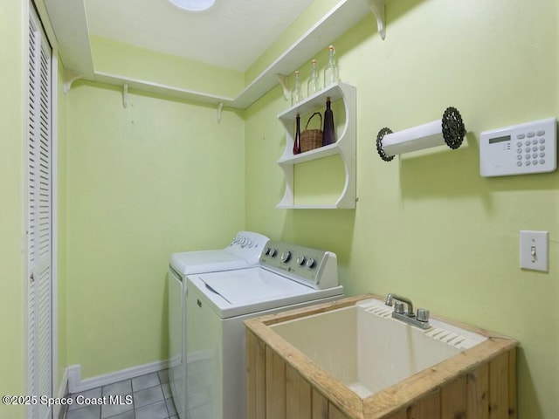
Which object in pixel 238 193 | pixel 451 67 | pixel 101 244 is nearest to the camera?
pixel 451 67

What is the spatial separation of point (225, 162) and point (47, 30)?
1.44m

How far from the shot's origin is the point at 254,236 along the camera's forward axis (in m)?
2.17

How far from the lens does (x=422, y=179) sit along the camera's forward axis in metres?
1.19

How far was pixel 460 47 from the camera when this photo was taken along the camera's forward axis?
106cm

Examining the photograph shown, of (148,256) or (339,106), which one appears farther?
(148,256)

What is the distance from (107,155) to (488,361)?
2470 mm

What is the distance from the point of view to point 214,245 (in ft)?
8.38

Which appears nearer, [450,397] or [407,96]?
[450,397]

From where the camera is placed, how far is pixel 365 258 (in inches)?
56.9

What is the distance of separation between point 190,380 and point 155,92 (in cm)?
208

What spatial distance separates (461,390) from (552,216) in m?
0.56

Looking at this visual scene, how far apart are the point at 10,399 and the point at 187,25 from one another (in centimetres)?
215

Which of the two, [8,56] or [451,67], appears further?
[451,67]

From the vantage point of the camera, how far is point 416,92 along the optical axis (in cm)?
121

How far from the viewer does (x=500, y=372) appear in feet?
2.81

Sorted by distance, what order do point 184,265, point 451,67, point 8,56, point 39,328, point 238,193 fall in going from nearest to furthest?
1. point 8,56
2. point 451,67
3. point 39,328
4. point 184,265
5. point 238,193

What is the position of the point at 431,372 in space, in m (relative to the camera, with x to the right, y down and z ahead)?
(0.39, 0.42, 0.74)

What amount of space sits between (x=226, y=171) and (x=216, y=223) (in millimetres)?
489

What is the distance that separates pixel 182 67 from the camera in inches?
94.3

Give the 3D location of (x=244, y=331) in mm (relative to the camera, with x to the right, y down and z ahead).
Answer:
(-138, 486, 1144)

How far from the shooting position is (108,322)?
2.17 meters

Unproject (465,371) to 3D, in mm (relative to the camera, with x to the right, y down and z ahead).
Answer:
(491, 426, 753)
